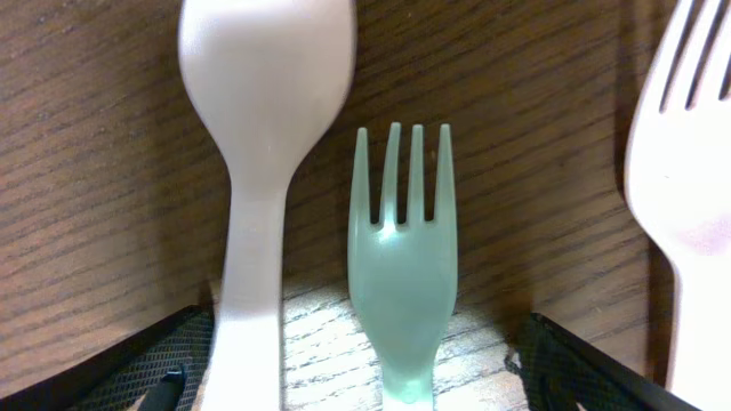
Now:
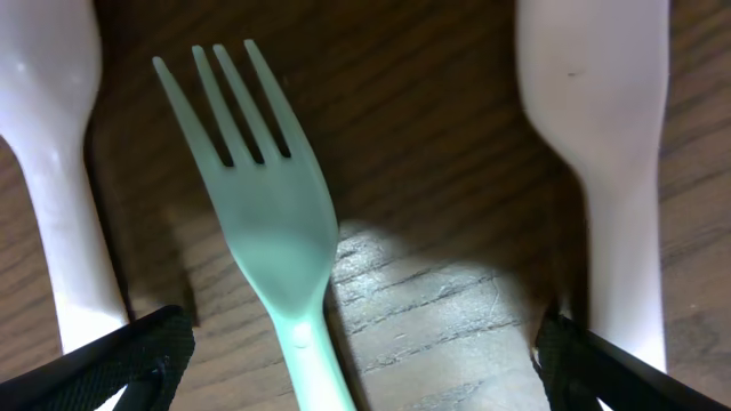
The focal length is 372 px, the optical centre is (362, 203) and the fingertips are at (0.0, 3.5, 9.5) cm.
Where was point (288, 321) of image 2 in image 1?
[398, 376]
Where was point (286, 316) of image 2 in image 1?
[397, 372]
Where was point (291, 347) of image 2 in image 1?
[398, 403]
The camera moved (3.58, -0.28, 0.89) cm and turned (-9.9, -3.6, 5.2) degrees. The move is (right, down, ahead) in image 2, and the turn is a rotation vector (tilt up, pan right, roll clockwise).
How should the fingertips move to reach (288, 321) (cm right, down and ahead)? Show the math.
Same point in image 1: (398, 376)
Lens distortion: small
Corrected for the turn = (398, 376) rotated by (9.9, 3.6, -5.2) degrees = (431, 299)
Shift in x = 431 - 288 = 143 px
Pixels from centre = 431 - 362 = 69 px
Depth = (focal length * move right - pixels from centre * move ahead) / shift = (372 * 3.58 - 69 * 0.89) / 143 = (1331.76 - 61.41) / 143 = 1270.35 / 143 = 8.9 cm
Right of the camera = (x - centre x) * depth / focal length = (288 - 362) * 8.9 / 372 = -1.8 cm
Down from the camera = (y - centre y) * depth / focal length = (321 - 203) * 8.9 / 372 = 2.8 cm
Offset = (right, down, depth) - fingertips = (-1.8, 2.8, 8.9) - (0.0, 3.5, 9.5) = (-1.8, -0.7, -0.6) cm
Would the fingertips close on that exact spot? yes
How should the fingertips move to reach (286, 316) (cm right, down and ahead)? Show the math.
Same point in image 1: (397, 372)
Lens distortion: small
Corrected for the turn = (397, 372) rotated by (9.9, 3.6, -5.2) degrees = (430, 296)
Shift in x = 430 - 286 = 144 px
Pixels from centre = 430 - 362 = 68 px
Depth = (focal length * move right - pixels from centre * move ahead) / shift = (372 * 3.58 - 68 * 0.89) / 144 = (1331.76 - 60.52) / 144 = 1271.24 / 144 = 8.8 cm
Right of the camera = (x - centre x) * depth / focal length = (286 - 362) * 8.8 / 372 = -1.8 cm
Down from the camera = (y - centre y) * depth / focal length = (316 - 203) * 8.8 / 372 = 2.7 cm
Offset = (right, down, depth) - fingertips = (-1.8, 2.7, 8.8) - (0.0, 3.5, 9.5) = (-1.8, -0.8, -0.7) cm
Would the fingertips close on that exact spot? yes
